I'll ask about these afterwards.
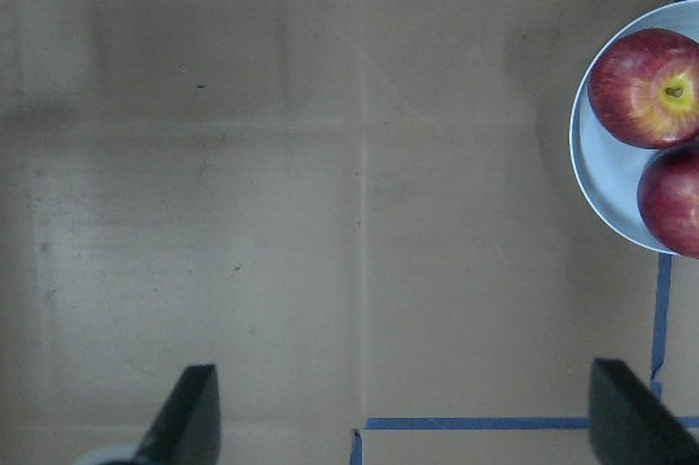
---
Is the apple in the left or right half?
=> Right.
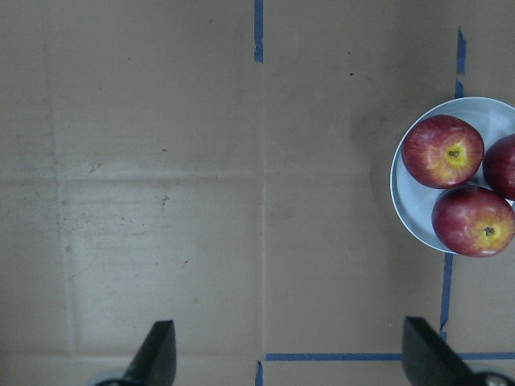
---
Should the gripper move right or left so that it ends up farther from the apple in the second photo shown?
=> Left.
